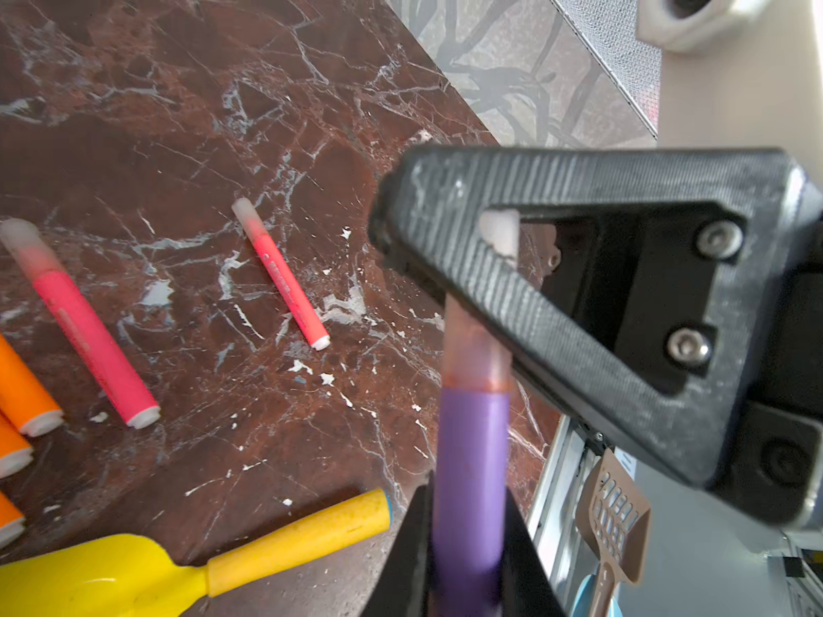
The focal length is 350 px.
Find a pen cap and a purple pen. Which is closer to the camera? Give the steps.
Pen cap: at (243, 206), depth ~ 28.3 cm
Purple pen: at (472, 427), depth ~ 6.2 cm
Compare the depths: 6.2 < 28.3
Closer: purple pen
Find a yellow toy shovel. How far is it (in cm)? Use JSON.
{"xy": [116, 575], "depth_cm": 16.9}
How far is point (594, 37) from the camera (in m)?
0.535
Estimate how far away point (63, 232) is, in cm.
22.0
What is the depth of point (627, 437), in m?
0.070
